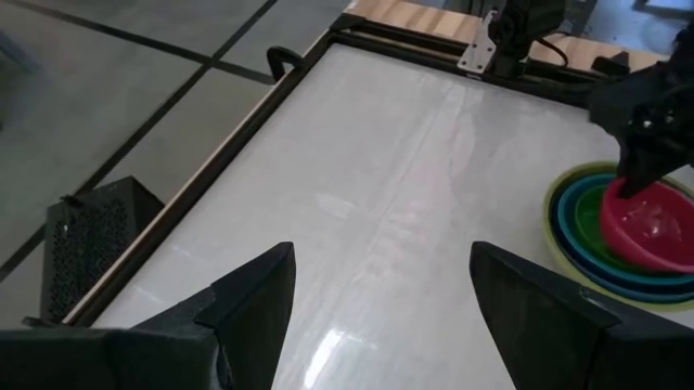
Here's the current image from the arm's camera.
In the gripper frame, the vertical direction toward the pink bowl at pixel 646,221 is down.
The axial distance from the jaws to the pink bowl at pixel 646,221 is 25.5 centimeters.
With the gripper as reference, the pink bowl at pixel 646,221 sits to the right.
